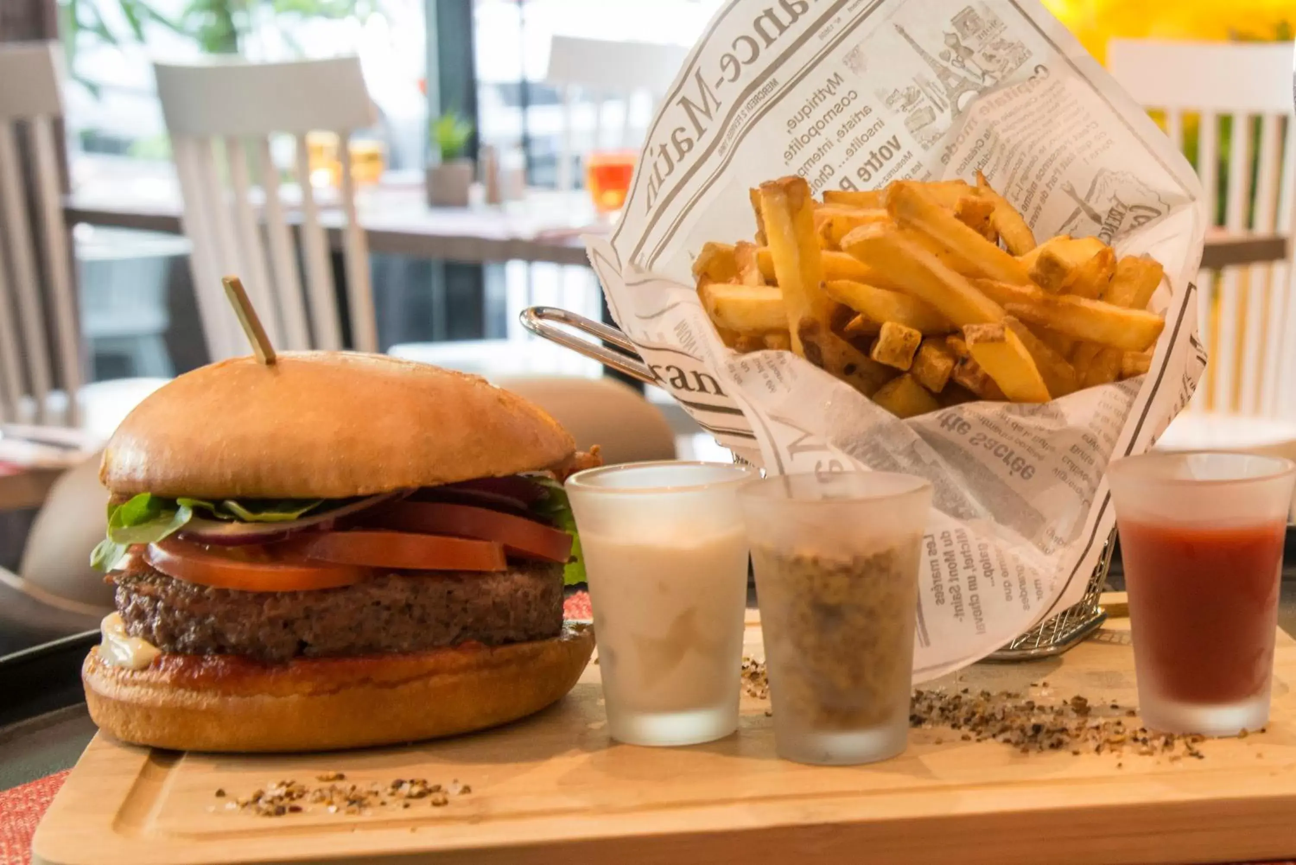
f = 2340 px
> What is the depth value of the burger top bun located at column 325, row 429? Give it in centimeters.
About 53.5 centimeters
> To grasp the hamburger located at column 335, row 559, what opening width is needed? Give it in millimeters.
About 107 millimeters
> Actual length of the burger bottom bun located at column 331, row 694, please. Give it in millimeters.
About 112 millimeters
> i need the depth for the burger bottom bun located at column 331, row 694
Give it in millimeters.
About 531 millimeters
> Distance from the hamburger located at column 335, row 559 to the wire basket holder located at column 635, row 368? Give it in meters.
About 0.120 meters
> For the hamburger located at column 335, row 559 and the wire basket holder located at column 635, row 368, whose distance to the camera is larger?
The wire basket holder
